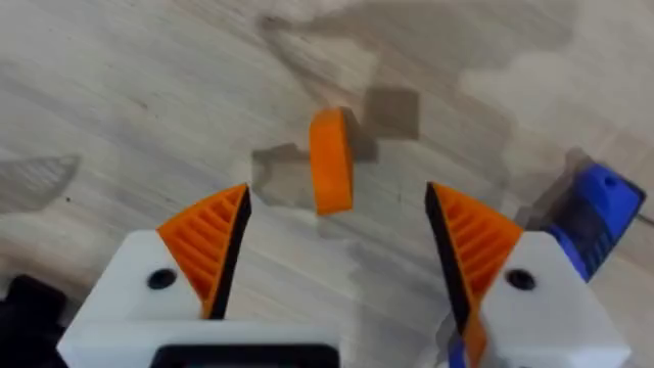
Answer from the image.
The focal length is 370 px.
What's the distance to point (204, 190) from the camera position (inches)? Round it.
~12 inches
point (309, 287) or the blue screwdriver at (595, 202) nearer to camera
the blue screwdriver at (595, 202)
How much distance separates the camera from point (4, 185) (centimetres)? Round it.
~30 centimetres
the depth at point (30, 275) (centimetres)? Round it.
~33 centimetres
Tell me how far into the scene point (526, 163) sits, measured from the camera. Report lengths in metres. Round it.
~0.28 metres
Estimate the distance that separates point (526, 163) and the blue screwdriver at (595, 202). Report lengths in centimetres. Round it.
~5 centimetres
